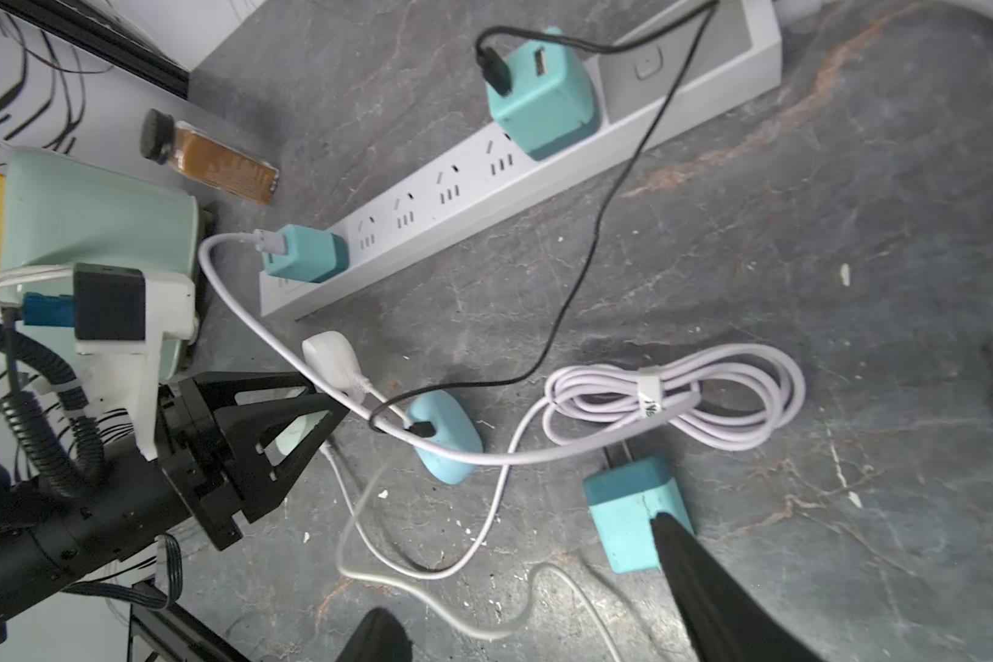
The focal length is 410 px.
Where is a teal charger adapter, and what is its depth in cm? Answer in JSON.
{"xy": [307, 254], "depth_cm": 32.0}
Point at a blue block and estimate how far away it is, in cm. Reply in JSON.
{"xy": [632, 491], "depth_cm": 20.5}
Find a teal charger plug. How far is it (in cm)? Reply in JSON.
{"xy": [547, 112], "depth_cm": 21.2}
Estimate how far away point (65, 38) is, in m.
0.536
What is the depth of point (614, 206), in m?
0.268
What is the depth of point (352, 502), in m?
0.328
